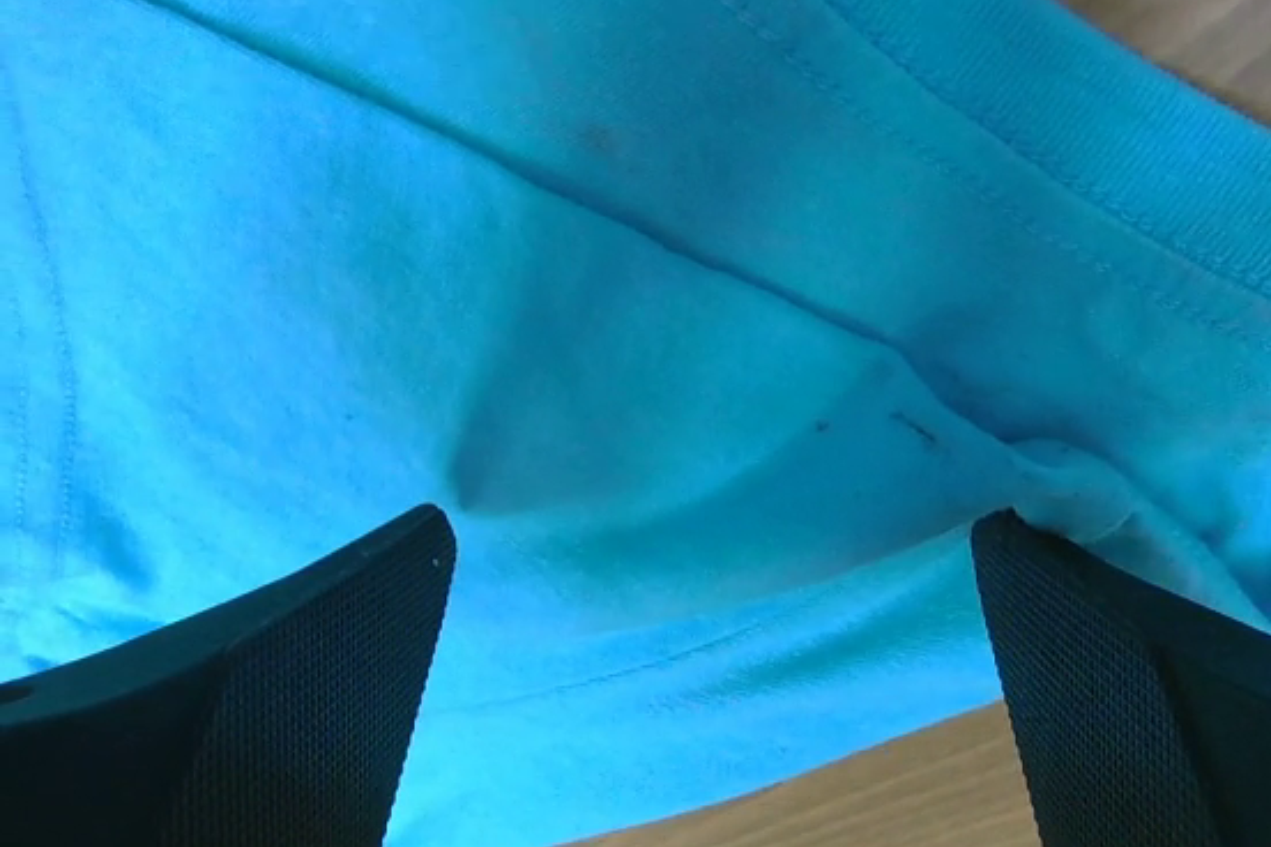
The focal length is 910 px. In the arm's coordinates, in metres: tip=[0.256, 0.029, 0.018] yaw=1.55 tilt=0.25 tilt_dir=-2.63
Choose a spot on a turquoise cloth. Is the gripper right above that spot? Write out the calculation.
Turquoise cloth: at (657, 210)
Where the gripper would land: (706, 524)
Error right in the picture ~ -0.005 m
Error up in the picture ~ 0.054 m
Picture right, in the arm's axes = (cos(yaw), sin(yaw)) = (cos(1.55), sin(1.55)) = (0.021, 1.000)
Picture up, in the arm's axes = (-sin(yaw), cos(yaw)) = (-1.000, 0.021)
Move = error right * picture right + error up * picture up = -0.005 * (0.021, 1.000) + 0.054 * (-1.000, 0.021) = (-0.054, -0.004) m
Target = tip + move = (0.256, 0.029) + (-0.054, -0.004) = (0.202, 0.025) m
Length of the move = sqrt((-0.054)**2 + (-0.004)**2) = 0.054 m
Lined up (within 0.02 m)? 0.054 >= 0.02, so no
